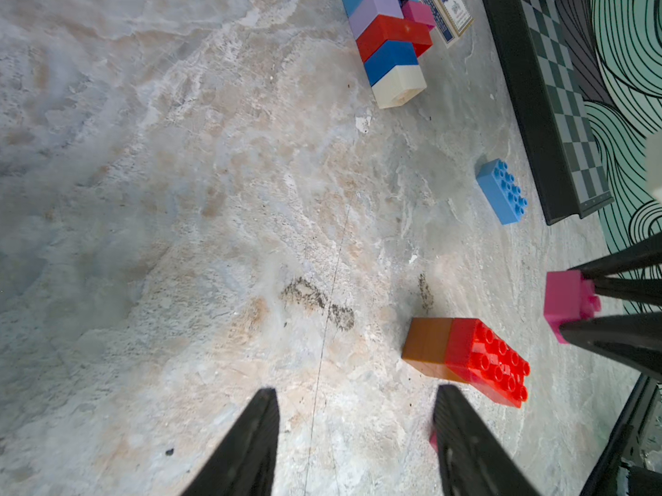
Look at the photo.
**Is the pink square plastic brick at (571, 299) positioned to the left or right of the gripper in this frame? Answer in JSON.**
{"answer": "right"}

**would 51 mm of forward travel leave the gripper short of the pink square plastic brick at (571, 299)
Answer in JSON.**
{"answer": true}

